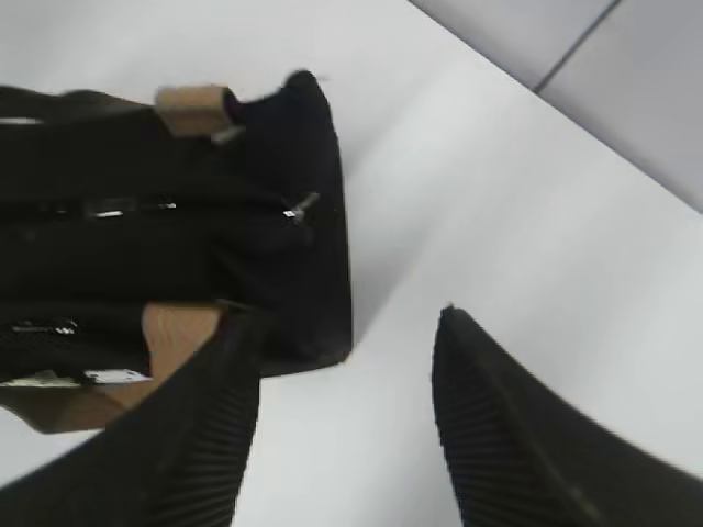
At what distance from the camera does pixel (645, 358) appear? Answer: The depth is 36.2cm.
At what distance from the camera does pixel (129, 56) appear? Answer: Roughly 42.2cm from the viewpoint.
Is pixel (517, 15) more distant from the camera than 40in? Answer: No
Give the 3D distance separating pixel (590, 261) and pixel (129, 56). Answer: It's about 37.6cm.
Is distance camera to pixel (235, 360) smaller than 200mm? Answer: Yes
